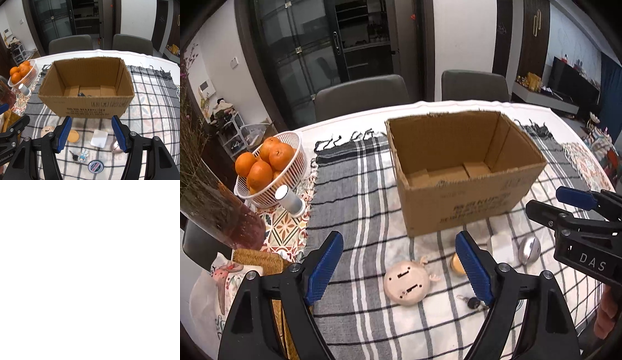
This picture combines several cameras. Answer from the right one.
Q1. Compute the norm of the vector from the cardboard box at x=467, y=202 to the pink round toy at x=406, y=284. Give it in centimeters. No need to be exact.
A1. 15

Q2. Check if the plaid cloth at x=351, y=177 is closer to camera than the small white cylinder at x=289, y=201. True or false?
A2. False

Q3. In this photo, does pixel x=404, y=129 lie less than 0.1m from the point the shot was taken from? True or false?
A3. False

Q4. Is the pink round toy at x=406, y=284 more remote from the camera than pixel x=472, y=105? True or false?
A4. False

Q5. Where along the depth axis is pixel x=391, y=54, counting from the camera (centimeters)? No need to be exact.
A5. 120

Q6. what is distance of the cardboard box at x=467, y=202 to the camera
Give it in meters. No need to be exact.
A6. 0.22

